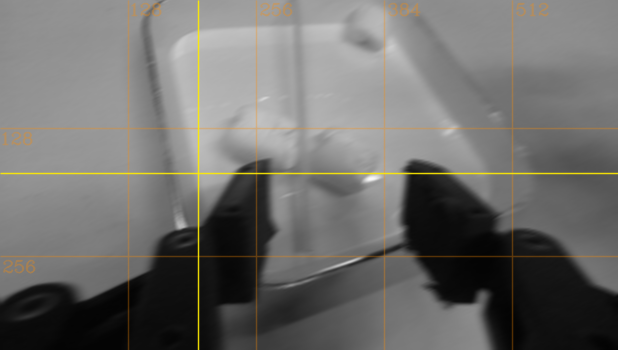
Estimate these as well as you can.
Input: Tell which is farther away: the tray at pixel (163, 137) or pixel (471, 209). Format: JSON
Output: {"estimate": "tray at pixel (163, 137)"}
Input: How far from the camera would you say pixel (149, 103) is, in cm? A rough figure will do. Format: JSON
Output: {"estimate_cm": 14}
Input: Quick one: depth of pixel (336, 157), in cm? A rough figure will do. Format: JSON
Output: {"estimate_cm": 13}
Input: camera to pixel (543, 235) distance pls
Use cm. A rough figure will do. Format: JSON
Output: {"estimate_cm": 7}
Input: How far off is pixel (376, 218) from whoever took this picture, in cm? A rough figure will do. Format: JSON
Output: {"estimate_cm": 13}
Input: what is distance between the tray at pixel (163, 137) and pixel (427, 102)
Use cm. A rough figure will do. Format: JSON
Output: {"estimate_cm": 14}
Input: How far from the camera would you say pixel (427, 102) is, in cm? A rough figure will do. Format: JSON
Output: {"estimate_cm": 17}
